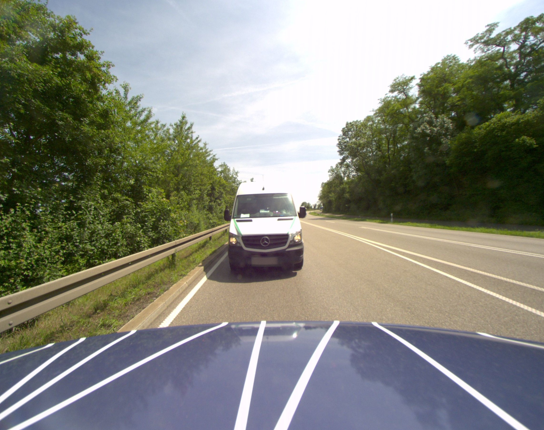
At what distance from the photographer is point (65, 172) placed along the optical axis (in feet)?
19.4

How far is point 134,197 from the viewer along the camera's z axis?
10.1 metres

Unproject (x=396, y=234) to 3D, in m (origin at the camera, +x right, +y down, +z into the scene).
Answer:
(7.59, 1.20, 13.53)

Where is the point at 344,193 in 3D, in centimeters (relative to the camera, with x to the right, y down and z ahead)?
(1999, -584, 6056)

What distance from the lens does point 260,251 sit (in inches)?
207

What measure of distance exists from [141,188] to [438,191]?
3127 cm

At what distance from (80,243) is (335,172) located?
220ft

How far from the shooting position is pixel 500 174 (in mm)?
18866

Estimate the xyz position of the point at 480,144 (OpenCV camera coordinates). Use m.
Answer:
(17.40, -5.87, 18.72)

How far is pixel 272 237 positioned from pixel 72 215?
20.8ft

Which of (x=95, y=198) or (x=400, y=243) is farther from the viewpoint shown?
(x=400, y=243)

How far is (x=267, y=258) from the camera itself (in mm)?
5059

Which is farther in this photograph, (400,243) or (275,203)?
(400,243)

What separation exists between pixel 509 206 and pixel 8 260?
1125 inches

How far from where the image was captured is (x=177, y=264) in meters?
5.85

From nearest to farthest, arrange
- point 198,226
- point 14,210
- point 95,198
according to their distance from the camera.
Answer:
1. point 14,210
2. point 95,198
3. point 198,226

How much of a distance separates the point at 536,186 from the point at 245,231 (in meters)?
23.4

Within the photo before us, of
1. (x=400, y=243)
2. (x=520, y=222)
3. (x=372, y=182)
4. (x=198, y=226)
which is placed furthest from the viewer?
(x=372, y=182)

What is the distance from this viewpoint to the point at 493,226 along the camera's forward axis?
17901mm

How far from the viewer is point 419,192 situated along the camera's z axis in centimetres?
2943

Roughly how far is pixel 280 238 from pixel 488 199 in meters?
25.1

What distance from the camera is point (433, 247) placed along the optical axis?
9.15 meters

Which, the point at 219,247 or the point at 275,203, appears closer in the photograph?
the point at 275,203
